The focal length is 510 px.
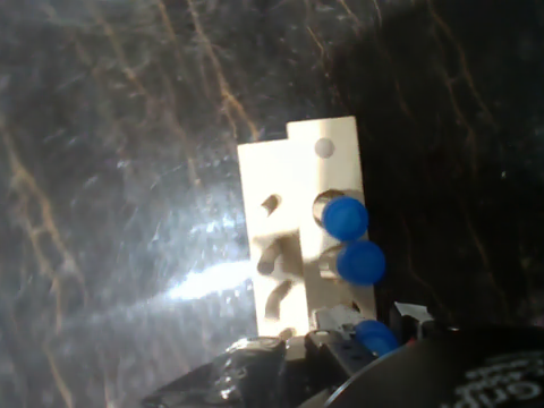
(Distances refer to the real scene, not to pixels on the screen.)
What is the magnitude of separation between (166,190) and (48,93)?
10.0cm

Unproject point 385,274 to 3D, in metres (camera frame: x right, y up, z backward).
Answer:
(0.076, -0.048, -0.342)

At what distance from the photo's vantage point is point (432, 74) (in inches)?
13.33

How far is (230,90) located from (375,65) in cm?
9.7

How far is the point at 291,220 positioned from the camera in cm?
32.7

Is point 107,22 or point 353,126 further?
point 107,22

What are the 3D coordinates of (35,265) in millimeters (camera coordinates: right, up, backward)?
(-156, -41, -343)

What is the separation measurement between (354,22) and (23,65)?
21.9 centimetres

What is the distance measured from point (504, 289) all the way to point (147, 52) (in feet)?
0.931

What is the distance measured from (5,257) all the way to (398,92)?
28.2 cm

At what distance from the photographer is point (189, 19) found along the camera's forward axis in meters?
0.340

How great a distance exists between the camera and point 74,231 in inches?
13.50

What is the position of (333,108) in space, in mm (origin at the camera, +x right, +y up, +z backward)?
(41, 63, -340)

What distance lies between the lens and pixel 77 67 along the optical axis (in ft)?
1.120

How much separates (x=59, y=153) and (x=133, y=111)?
56 millimetres

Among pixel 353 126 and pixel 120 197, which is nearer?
pixel 353 126

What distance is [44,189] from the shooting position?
0.343 m

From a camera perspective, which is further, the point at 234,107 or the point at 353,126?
the point at 234,107

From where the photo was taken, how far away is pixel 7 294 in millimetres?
344

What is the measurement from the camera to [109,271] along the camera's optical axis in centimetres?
34.3

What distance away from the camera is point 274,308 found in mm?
326
